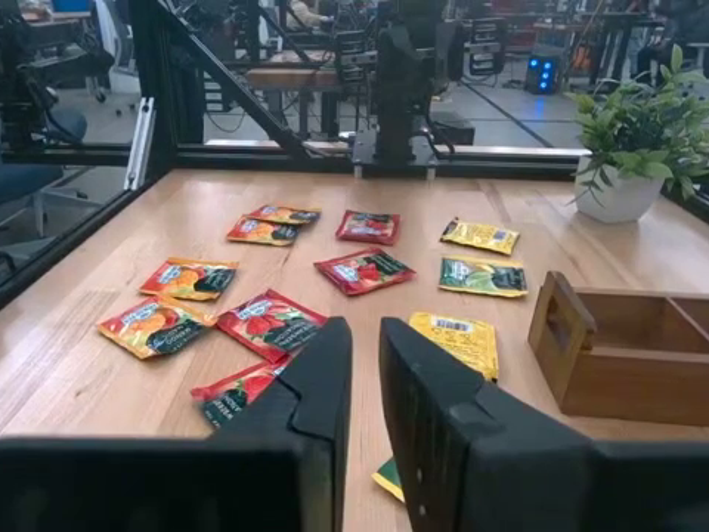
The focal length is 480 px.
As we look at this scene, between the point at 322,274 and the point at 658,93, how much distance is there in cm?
42.9

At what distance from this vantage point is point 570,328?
31.1cm

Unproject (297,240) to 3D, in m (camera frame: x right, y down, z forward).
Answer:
(-0.063, -0.028, 0.522)

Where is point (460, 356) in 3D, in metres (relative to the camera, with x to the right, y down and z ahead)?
(0.075, 0.065, 0.354)

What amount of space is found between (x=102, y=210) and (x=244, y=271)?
0.246m

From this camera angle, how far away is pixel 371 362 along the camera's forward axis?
1.152ft

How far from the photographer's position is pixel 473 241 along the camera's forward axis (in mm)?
527

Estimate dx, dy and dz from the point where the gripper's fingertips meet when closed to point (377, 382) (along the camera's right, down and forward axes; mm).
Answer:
(15, 61, 223)

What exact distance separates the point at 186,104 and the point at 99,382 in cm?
56.0

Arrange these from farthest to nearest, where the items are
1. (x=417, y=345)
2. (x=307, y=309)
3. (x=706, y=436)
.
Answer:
1. (x=307, y=309)
2. (x=706, y=436)
3. (x=417, y=345)

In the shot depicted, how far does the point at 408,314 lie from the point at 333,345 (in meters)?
0.322

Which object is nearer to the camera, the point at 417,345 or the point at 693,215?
the point at 417,345

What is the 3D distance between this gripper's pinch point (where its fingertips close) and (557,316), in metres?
0.259

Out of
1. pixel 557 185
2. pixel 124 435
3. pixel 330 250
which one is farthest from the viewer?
pixel 557 185

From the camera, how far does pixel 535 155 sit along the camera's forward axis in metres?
0.784

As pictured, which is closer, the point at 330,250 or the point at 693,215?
the point at 330,250

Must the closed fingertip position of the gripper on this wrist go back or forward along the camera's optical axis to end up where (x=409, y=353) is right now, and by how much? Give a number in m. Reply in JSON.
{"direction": "back", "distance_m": 0.021}

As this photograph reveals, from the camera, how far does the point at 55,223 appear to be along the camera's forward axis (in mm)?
2344

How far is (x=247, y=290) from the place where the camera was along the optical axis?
42.7 centimetres

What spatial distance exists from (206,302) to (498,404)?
0.366 meters

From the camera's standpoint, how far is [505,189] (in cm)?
69.6

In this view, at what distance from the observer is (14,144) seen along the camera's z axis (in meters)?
0.739

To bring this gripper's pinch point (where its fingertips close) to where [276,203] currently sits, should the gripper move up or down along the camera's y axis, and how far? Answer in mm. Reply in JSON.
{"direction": "up", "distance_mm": 100}

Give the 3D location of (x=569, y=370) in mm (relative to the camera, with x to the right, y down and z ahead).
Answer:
(131, 64, 309)

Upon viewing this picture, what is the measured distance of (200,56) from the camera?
2.209ft

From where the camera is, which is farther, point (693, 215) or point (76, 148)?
point (76, 148)
